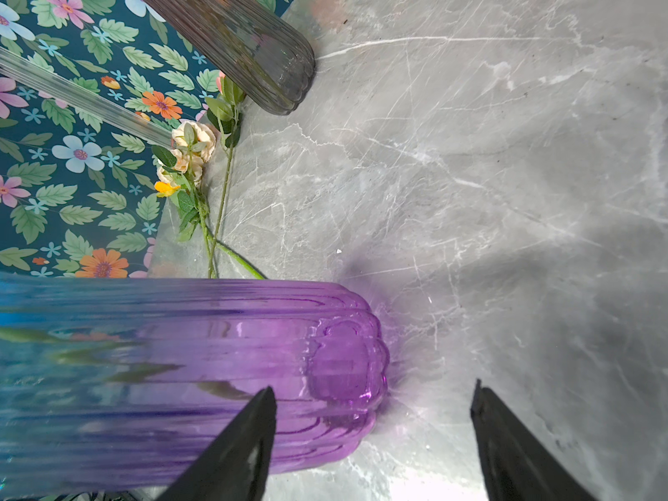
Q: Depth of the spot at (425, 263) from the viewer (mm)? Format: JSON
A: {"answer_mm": 185}
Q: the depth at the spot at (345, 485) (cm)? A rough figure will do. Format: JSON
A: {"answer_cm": 19}
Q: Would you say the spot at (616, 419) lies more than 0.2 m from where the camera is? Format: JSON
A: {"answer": false}
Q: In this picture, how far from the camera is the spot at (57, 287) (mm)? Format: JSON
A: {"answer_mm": 139}
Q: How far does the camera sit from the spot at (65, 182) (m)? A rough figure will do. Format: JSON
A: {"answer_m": 0.72}
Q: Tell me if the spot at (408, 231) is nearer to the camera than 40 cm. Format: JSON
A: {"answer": true}
